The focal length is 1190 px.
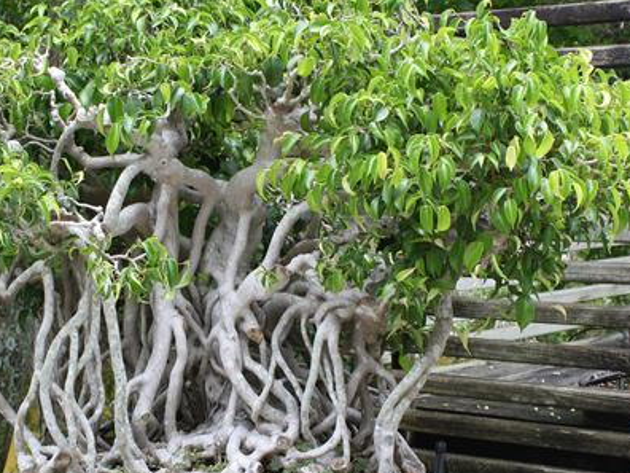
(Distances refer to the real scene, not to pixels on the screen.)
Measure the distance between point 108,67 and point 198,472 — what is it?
1243mm

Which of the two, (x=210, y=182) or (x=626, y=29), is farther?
(x=626, y=29)

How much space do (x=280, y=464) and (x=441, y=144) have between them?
4.10 feet

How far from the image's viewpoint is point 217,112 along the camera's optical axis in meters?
3.61

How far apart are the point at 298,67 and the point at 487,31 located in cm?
52

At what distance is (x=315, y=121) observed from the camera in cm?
363

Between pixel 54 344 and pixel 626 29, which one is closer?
pixel 54 344

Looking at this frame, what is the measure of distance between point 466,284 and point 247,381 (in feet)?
6.94

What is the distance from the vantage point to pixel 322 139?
127 inches

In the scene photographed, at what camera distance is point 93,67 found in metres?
3.60

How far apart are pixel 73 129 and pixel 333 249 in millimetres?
860

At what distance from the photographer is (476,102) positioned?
3.08 m

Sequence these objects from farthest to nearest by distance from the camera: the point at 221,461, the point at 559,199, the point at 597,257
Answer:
the point at 597,257
the point at 221,461
the point at 559,199

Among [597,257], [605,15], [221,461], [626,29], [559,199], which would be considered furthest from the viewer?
[597,257]

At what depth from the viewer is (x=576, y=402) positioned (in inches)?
177

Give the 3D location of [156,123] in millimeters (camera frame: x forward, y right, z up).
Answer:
(3564, -473, 337)

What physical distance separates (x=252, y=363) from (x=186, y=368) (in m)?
0.32

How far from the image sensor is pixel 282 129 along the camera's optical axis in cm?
366

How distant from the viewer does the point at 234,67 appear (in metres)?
3.39

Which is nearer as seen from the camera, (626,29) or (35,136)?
(35,136)

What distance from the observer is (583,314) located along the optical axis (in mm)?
4535

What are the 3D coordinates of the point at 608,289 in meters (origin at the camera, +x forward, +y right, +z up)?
(6.45, 1.58, -0.28)

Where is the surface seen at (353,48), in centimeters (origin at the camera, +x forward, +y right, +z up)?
(320, 10, 50)
